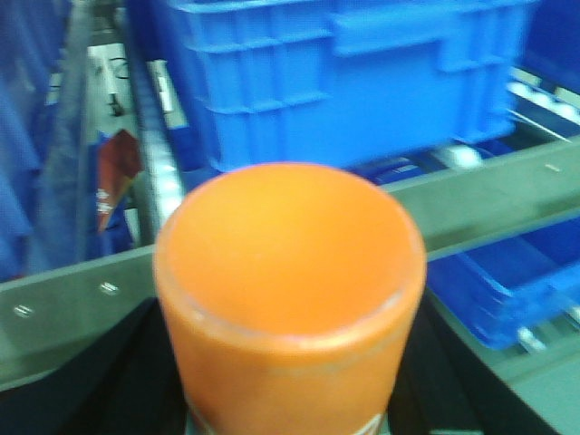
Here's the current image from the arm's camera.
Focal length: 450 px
What depth would a depth sensor at the camera report for the orange cylinder seen at (x=291, y=282)?
A: 36 millimetres B: 151 millimetres C: 312 millimetres D: 73 millimetres
D
How far back from the lens is point (x=229, y=151)?
A: 784 millimetres B: 383 millimetres
B
Is point (x=479, y=320) in excess of 700 millimetres from the lens?
A: No B: Yes
B
